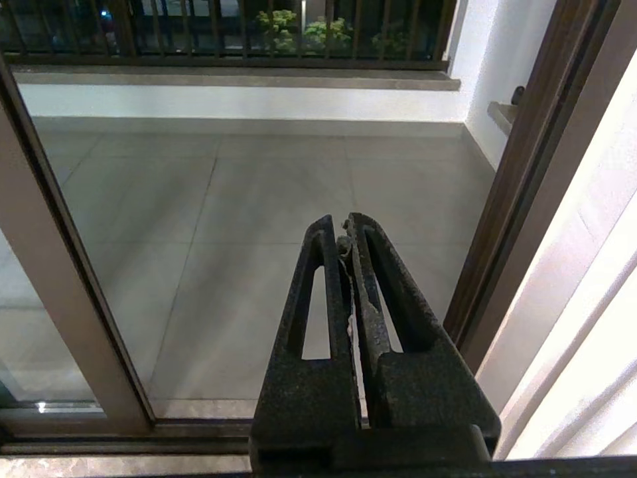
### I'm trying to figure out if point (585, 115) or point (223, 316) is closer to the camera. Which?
point (585, 115)

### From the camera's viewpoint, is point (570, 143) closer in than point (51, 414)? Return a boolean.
true

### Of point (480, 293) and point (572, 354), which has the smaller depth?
point (572, 354)

